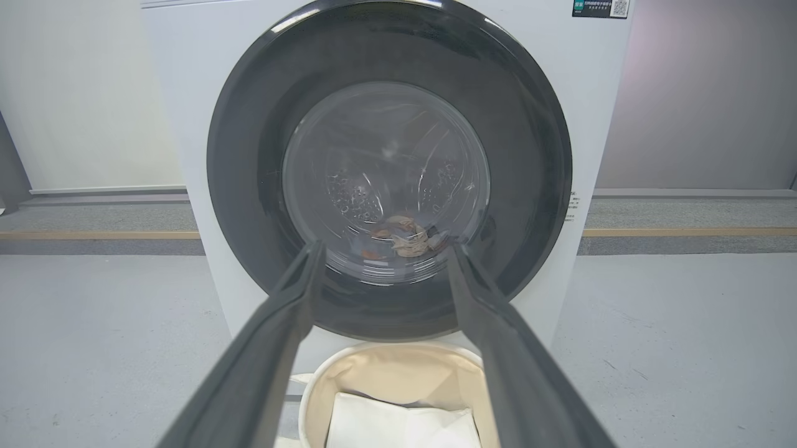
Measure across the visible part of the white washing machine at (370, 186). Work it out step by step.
Actual size ≈ 59.1 cm
Edge pixels: (187, 186), (593, 186)
Size in the image = 593 − 187 = 406 px
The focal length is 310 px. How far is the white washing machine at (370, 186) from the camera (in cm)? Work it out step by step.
Distance from the camera = focal length × actual size / size in the image = 310 × 59.1 / 406 = 45.1 cm
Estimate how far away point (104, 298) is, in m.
1.04
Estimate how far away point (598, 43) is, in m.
0.36
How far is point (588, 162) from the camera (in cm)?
41.8
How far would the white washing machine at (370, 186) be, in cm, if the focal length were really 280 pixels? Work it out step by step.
Distance from the camera = focal length × actual size / size in the image = 280 × 59.1 / 406 = 40.8 cm
